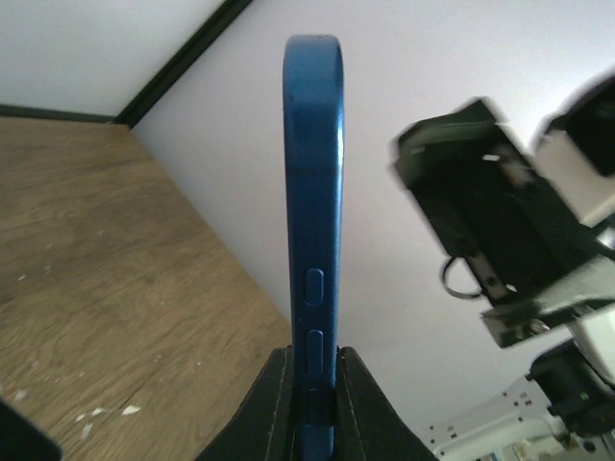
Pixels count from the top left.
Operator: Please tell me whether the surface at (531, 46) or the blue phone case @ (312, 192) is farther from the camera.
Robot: the surface at (531, 46)
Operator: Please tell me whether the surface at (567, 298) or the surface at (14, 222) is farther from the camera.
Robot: the surface at (14, 222)
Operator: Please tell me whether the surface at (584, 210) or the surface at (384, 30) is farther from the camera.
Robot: the surface at (384, 30)
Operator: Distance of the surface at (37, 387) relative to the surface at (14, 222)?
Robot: 199 mm
